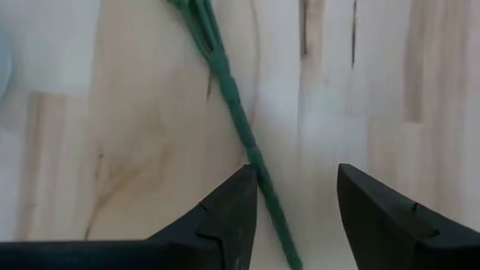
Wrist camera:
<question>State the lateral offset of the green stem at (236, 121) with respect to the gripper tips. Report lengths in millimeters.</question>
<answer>24 mm left</answer>
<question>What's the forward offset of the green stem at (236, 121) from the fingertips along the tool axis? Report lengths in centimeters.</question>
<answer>1.4 cm</answer>
